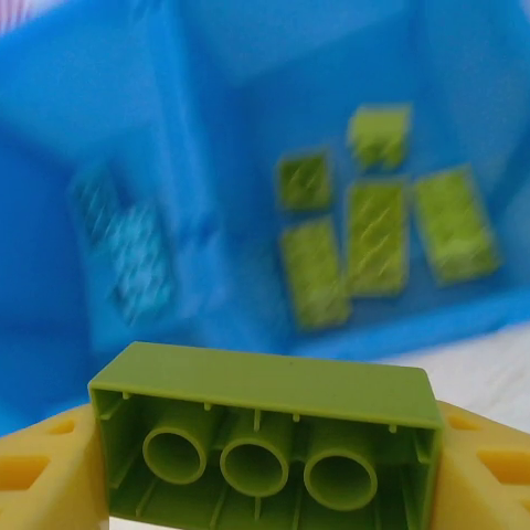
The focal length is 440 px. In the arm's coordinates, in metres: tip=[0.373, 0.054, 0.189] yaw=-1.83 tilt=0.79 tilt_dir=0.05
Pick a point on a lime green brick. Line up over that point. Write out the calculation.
Lime green brick: pixel (454, 225)
Where the gripper would land: (261, 430)
Gap right in the image ≈ 0.067 m
Gap up in the image ≈ 0.098 m
Image right, in the arm's axes = (cos(yaw), sin(yaw)) = (cos(-1.83), sin(-1.83)) = (-0.256, -0.967)
Image up, in the arm's axes = (-sin(yaw), cos(yaw)) = (0.967, -0.256)
Move = gap right · image right + gap up · image up = 0.067 · (-0.256, -0.967) + 0.098 · (0.967, -0.256) = (0.078, -0.090) m
New position = tip + move = (0.373, 0.054) + (0.078, -0.090) = (0.451, -0.036) m
Distance to move = √(0.078² + (-0.090)²) = 0.119 m
Lined up already (within 0.02 m)? 0.119 ≥ 0.02, so no
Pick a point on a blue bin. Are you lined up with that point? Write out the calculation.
Blue bin: pixel (189, 94)
Where the gripper would land: (261, 430)
Gap right in the image ≈ -0.053 m
Gap up in the image ≈ 0.144 m
Image right, in the arm's axes = (cos(yaw), sin(yaw)) = (cos(-1.83), sin(-1.83)) = (-0.256, -0.967)
Image up, in the arm's axes = (-sin(yaw), cos(yaw)) = (0.967, -0.256)
Move = gap right · image right + gap up · image up = -0.053 · (-0.256, -0.967) + 0.144 · (0.967, -0.256) = (0.153, 0.014) m
New position = tip + move = (0.373, 0.054) + (0.153, 0.014) = (0.526, 0.068) m
Distance to move = √(0.153² + 0.014²) = 0.154 m
Lined up (within 0.02 m)? 0.154 ≥ 0.02, so no
